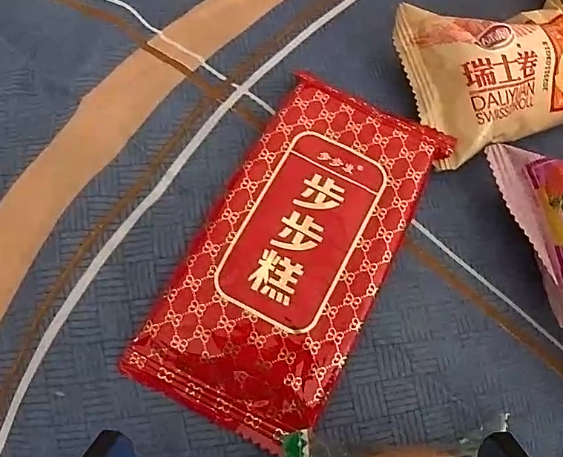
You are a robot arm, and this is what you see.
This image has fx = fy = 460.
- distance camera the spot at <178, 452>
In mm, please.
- ~117 millimeters
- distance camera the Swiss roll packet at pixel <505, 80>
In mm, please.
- ~144 millimeters
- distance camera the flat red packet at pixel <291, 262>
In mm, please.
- ~131 millimeters
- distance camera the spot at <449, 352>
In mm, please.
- ~138 millimeters
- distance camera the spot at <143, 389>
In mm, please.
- ~123 millimeters
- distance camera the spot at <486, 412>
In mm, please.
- ~132 millimeters
